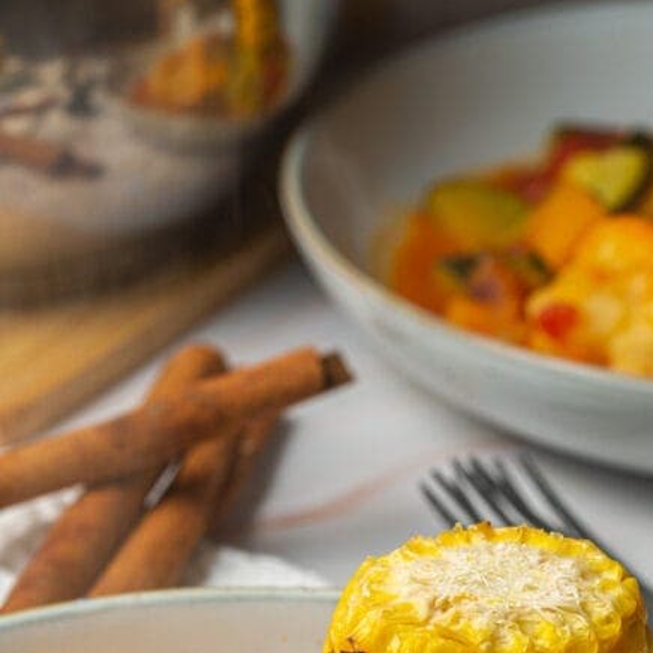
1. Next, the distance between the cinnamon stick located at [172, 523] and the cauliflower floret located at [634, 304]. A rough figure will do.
12cm
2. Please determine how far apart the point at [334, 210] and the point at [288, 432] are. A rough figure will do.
7cm
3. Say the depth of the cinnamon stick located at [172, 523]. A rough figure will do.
66cm
